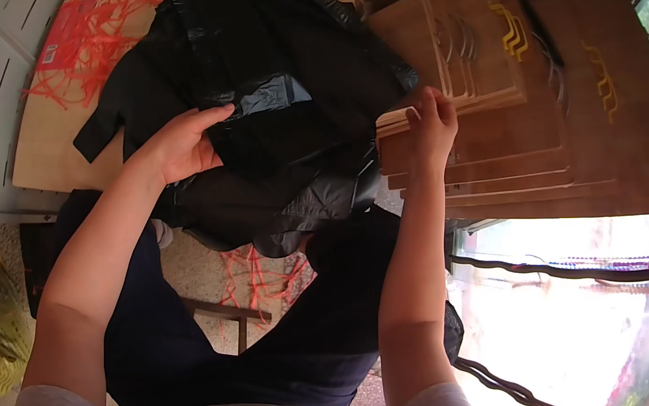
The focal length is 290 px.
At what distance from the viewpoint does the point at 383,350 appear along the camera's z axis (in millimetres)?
349

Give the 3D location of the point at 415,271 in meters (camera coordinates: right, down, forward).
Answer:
(0.119, 0.088, 0.352)

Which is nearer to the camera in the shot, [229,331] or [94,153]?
[94,153]

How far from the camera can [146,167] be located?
0.258m

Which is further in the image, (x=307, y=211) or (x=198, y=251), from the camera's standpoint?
(x=198, y=251)

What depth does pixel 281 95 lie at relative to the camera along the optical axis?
14.29 inches

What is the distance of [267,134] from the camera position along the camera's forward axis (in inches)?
13.44

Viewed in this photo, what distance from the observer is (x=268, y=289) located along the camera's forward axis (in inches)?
32.43

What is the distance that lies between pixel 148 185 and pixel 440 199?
0.352 meters

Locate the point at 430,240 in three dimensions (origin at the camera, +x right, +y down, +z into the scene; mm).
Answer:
(137, 49, 351)

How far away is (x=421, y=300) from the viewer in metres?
0.344

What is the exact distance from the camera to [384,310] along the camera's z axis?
373 mm

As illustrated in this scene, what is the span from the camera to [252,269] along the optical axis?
806mm

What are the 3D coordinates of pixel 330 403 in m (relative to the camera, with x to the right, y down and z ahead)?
(0.026, 0.334, 0.395)

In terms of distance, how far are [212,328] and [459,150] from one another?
0.832 meters

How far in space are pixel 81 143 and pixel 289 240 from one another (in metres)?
0.374

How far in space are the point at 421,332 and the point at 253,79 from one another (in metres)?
0.391

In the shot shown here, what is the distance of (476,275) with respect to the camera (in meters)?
0.842

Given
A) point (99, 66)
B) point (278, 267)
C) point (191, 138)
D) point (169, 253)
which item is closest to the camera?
point (191, 138)

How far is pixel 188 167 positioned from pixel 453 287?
0.651 m

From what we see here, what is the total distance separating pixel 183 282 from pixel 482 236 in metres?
1.178

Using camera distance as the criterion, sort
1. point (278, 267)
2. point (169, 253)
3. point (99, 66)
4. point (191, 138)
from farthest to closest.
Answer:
point (278, 267) → point (169, 253) → point (99, 66) → point (191, 138)
